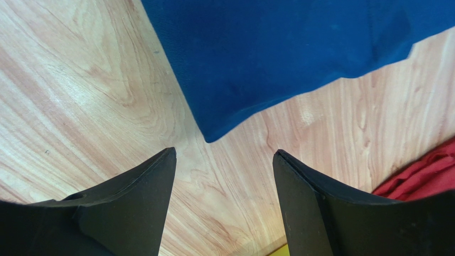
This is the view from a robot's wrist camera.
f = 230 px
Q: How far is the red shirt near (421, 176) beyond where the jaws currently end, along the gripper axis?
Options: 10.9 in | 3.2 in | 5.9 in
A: 3.2 in
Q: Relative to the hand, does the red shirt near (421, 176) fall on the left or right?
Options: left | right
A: right
